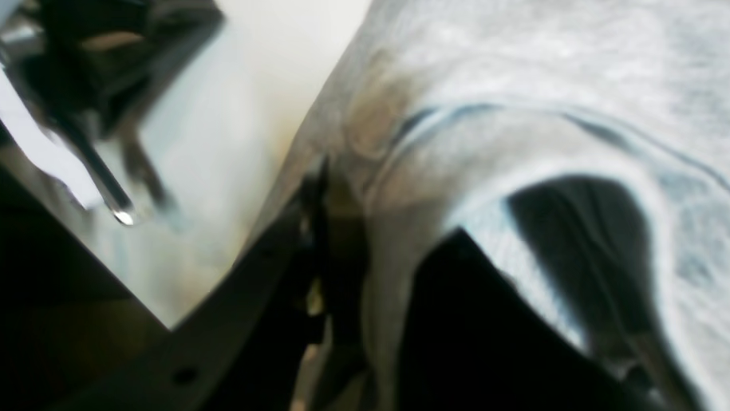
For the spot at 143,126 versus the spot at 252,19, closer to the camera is the spot at 252,19.
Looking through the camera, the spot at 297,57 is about twenty-three centimetres away.
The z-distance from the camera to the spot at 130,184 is twenty-eight centimetres.
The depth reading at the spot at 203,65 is twenty-six centimetres.
